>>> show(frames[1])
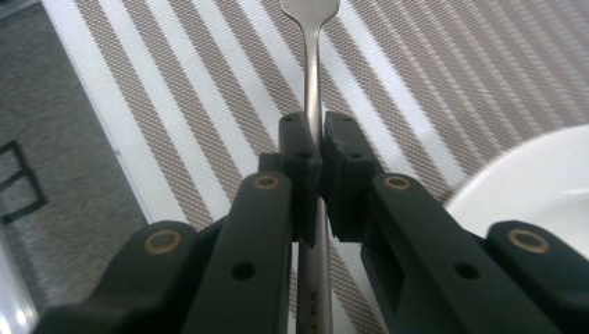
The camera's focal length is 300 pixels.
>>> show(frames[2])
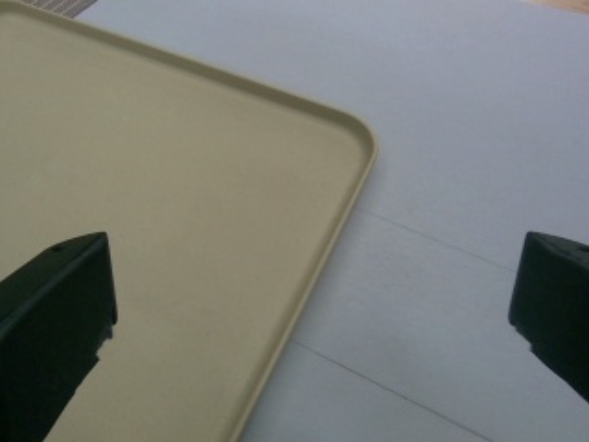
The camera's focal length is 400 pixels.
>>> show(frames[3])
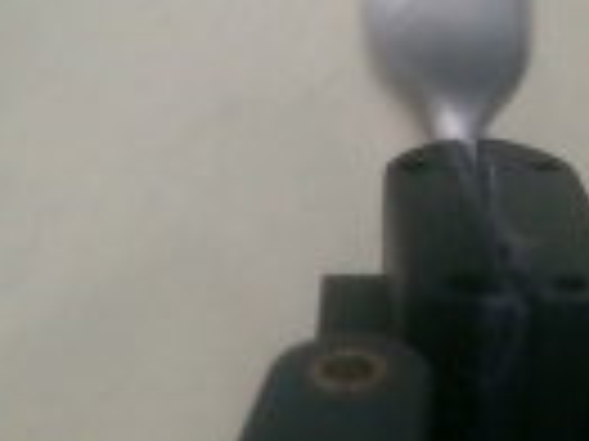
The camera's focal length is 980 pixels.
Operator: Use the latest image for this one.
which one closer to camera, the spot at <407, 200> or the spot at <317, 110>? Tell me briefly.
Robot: That would be the spot at <407, 200>.
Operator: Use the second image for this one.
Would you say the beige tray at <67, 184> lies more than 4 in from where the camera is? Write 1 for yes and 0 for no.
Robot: 1
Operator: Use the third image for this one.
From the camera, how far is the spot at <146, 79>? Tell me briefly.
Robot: Its depth is about 5.3 in.
